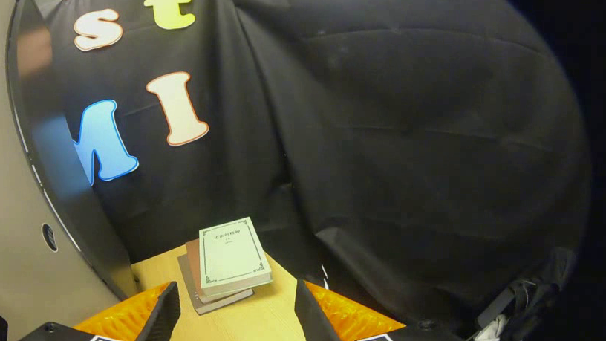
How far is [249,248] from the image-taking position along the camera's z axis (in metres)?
0.57

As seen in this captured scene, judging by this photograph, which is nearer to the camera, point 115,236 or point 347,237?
point 115,236

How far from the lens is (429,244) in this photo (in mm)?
717

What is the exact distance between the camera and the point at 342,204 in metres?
0.86

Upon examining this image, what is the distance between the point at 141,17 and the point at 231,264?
1.06 m

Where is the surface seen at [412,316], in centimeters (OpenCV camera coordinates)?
(52.0, 64.5, 74.3)

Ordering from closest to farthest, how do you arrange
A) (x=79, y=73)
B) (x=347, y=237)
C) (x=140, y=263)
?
(x=79, y=73)
(x=140, y=263)
(x=347, y=237)

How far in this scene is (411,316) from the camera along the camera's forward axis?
746 millimetres

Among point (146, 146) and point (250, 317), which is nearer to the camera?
point (250, 317)

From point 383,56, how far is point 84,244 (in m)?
0.91

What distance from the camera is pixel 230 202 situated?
94.8cm

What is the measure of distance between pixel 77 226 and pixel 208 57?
0.84 meters

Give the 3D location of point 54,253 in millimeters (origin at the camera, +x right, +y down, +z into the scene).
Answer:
(-306, 119, 156)

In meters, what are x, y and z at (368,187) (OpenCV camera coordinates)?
(0.230, 0.062, 0.799)

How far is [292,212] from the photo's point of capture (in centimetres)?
98.8

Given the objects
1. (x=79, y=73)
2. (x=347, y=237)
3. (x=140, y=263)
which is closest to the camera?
(x=79, y=73)

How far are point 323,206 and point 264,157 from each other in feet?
1.02

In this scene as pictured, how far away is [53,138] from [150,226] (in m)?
0.56

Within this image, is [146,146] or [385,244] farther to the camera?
[385,244]

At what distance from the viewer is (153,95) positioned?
2.248 feet

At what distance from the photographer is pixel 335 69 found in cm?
73.0

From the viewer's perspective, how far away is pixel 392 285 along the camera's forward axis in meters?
0.79

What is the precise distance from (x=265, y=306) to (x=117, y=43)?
108.4 centimetres
